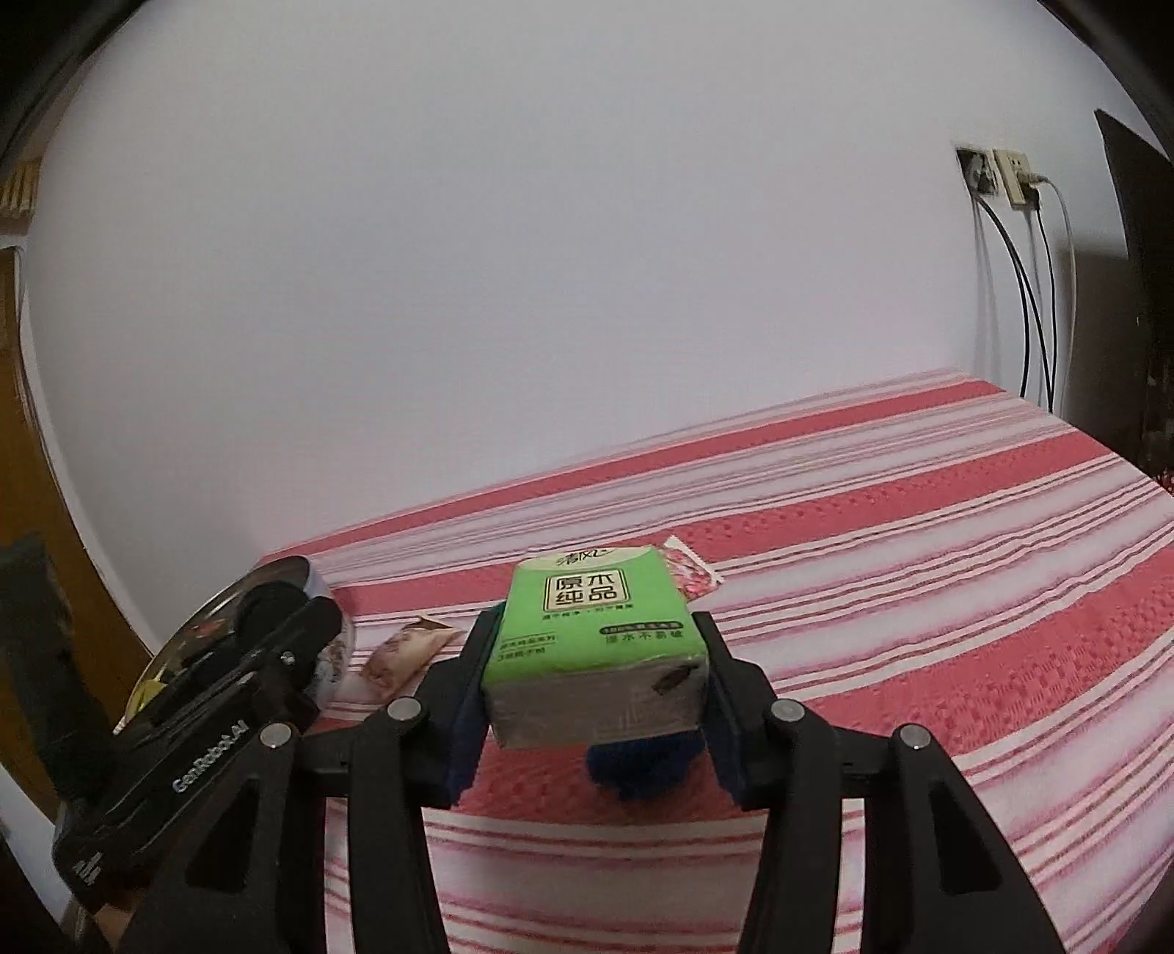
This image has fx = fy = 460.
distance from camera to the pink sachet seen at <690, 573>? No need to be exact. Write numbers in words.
twenty-seven centimetres
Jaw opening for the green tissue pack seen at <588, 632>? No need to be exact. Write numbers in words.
five centimetres
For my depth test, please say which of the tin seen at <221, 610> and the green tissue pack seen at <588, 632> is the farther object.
the tin
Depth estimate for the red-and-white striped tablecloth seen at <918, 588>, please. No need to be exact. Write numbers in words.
nineteen centimetres
